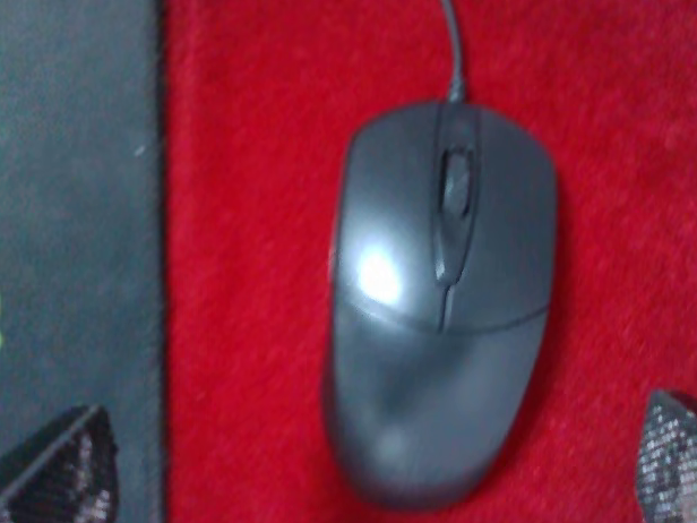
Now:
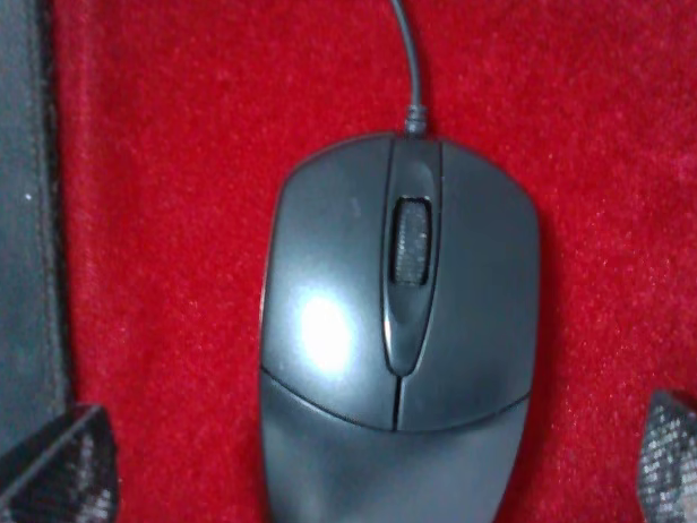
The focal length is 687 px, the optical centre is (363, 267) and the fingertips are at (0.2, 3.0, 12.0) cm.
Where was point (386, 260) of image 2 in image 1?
[436, 197]
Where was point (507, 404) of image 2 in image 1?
[530, 313]
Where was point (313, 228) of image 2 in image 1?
[378, 172]
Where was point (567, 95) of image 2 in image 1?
[577, 75]
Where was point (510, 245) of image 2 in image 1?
[534, 188]
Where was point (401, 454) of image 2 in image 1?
[444, 355]
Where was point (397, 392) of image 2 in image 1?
[444, 299]
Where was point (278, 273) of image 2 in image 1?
[349, 209]
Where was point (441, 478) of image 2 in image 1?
[474, 380]
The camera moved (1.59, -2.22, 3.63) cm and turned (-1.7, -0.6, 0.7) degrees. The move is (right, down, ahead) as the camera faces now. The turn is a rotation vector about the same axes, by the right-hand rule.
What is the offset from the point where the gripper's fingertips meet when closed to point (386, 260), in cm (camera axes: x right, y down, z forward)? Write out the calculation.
Same point in image 1: (436, 197)
Lens distortion: small
Corrected for the turn = (436, 197) rotated by (1.7, 0.6, -0.7) degrees = (443, 175)
Disparity in y = 175 - 260 = -85 px
Pixels from centre = 175 - 267 = -92 px
Depth = (focal length * move down - pixels from centre * move ahead) / disparity = (687 * (-2.22) - (-92) * 3.63) / (-85) = (-1525.14 - (-333.96)) / (-85) = -1191.18 / (-85) = 14.0 cm
Right of the camera = (x - centre x) * depth / focal length = (386 - 363) * 14.0 / 687 = 0.5 cm
Down from the camera = (y - centre y) * depth / focal length = (260 - 267) * 14.0 / 687 = -0.1 cm
From the fingertips = (right, down, depth) - fingertips = (0.5, -0.1, 14.0) - (0.2, 3.0, 12.0) = (0.3, -3.1, 2.0) cm
Is that point where the fingertips would close? no
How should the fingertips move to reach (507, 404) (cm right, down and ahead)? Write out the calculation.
Same point in image 1: (530, 313)
Lens distortion: small
Corrected for the turn = (530, 313) rotated by (1.7, 0.6, -0.7) degrees = (538, 291)
Disparity in y = 291 - 404 = -113 px
Pixels from centre = 291 - 267 = 24 px
Depth = (focal length * move down - pixels from centre * move ahead) / disparity = (687 * (-2.22) - 24 * 3.63) / (-113) = (-1525.14 - 87.12) / (-113) = -1612.26 / (-113) = 14.3 cm
Right of the camera = (x - centre x) * depth / focal length = (507 - 363) * 14.3 / 687 = 3.0 cm
Down from the camera = (y - centre y) * depth / focal length = (404 - 267) * 14.3 / 687 = 2.9 cm
From the fingertips = (right, down, depth) - fingertips = (3.0, 2.9, 14.3) - (0.2, 3.0, 12.0) = (2.8, -0.1, 2.3) cm
Is that point where the fingertips would close? no
